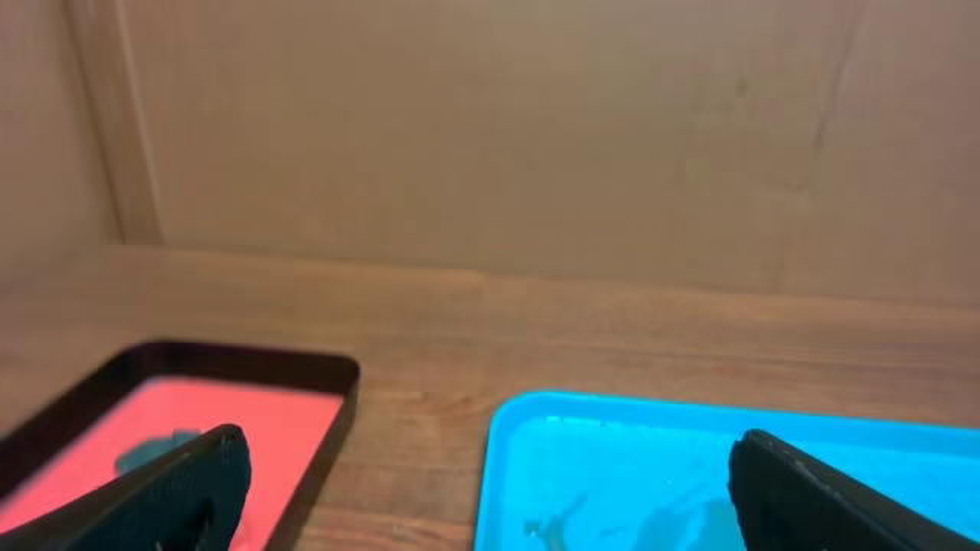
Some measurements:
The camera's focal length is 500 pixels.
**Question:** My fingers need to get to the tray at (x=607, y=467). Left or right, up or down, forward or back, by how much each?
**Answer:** 8.0 cm to the right / 19.6 cm down / 17.8 cm forward

